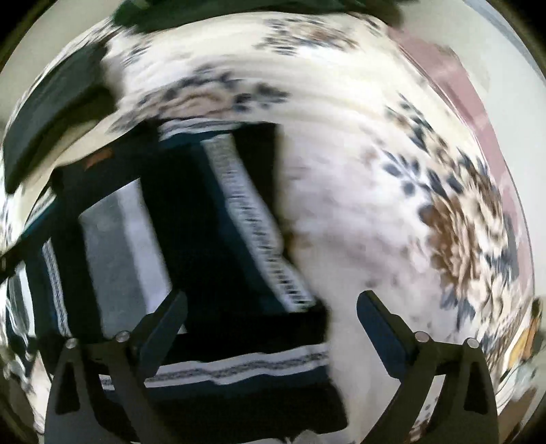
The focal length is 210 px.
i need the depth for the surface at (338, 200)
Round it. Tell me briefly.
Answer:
Measured from the camera, the surface at (338, 200) is 21 cm away.
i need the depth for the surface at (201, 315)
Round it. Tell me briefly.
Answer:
Measured from the camera, the surface at (201, 315) is 17 cm away.
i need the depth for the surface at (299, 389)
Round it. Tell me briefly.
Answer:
Measured from the camera, the surface at (299, 389) is 16 cm away.
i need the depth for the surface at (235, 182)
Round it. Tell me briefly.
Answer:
Measured from the camera, the surface at (235, 182) is 19 cm away.
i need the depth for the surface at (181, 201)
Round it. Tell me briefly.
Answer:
Measured from the camera, the surface at (181, 201) is 19 cm away.
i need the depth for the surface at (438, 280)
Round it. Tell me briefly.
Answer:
Measured from the camera, the surface at (438, 280) is 20 cm away.
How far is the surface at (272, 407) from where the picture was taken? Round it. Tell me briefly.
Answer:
In camera coordinates, the surface at (272, 407) has a depth of 15 cm.
